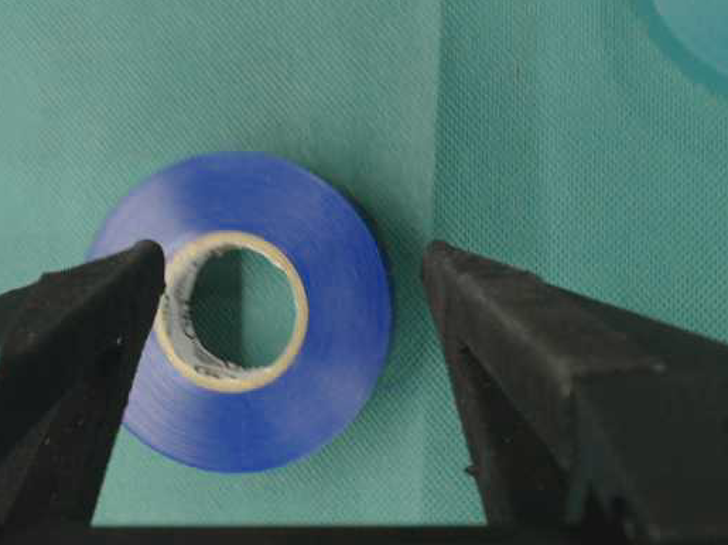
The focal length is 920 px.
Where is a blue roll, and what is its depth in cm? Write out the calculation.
Position in the image: (214, 415)
Edges: (215, 154), (280, 465)
Apparent size = sqrt((280 - 215)^2 + (465 - 154)^2) = 318 px
Physical size: about 7.0 cm
Depth = focal length * physical size / apparent size = 920 * 7.0 / 318 = 20.3 cm
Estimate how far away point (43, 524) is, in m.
0.113
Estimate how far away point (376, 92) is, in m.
0.221
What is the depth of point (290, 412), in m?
0.199
